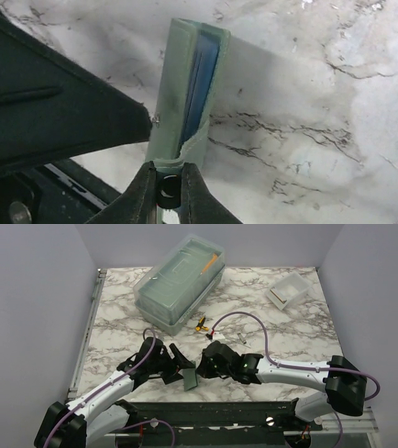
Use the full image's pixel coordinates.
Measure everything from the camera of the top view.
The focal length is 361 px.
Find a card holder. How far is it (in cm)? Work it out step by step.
Location: (187, 86)
Opposite edges: (159, 93), (212, 103)
Apparent span = sqrt((212 - 159)^2 + (103 - 93)^2) = 54 px
Actual span ≈ 2.8 cm
Distance = focal length * actual span / apparent span = 361 * 2.8 / 54 = 18.7 cm
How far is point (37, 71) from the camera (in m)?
0.121
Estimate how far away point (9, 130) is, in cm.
11.9
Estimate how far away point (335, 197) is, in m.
0.205
